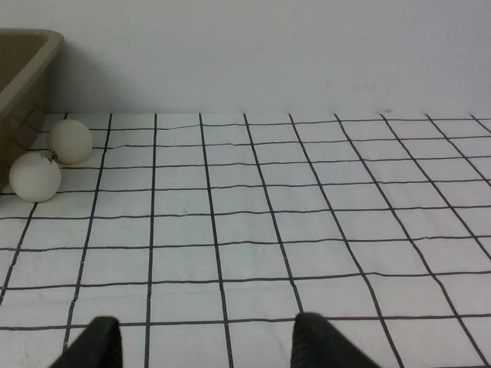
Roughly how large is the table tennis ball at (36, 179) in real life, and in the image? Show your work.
Real size ≈ 3.9 cm
Endpoints: (12, 166), (57, 190)
Apparent size = √((57 - 12)² + (190 - 166)²) = 51 px
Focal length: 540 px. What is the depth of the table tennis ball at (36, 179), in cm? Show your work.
Depth = focal length × real size / apparent size = 540 × 3.9 / 51 = 41.3 cm
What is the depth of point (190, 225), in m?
0.41
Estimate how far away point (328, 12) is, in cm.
51.9
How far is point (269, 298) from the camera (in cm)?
34.3
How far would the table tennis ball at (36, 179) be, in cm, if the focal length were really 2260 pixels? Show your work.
Depth = focal length × real size / apparent size = 2260 × 3.9 / 51 = 172.8 cm
